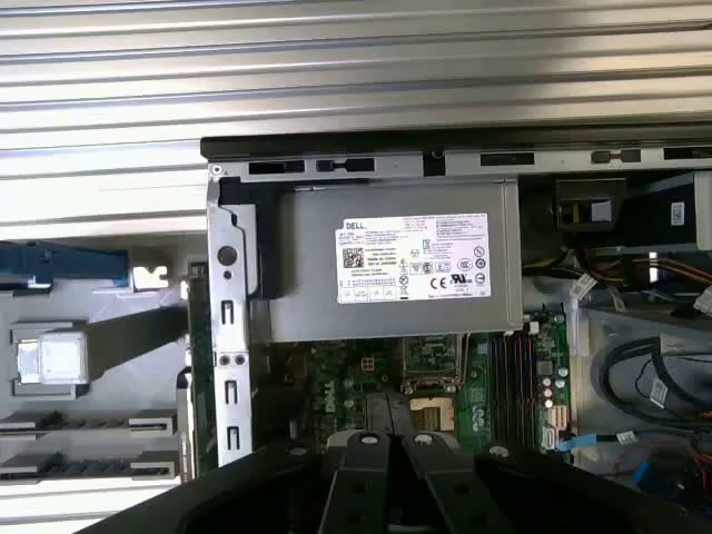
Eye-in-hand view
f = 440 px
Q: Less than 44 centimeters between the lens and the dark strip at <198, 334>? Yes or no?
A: yes
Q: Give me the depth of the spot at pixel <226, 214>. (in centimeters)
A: Depth: 20.7 centimeters.
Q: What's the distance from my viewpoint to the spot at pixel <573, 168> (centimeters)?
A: Estimated at 21.4 centimeters.
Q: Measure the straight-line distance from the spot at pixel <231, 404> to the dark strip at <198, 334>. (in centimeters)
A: approx 11.2 centimeters
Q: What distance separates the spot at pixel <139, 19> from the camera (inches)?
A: Close to 14.7 inches.
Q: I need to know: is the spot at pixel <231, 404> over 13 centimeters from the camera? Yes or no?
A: yes
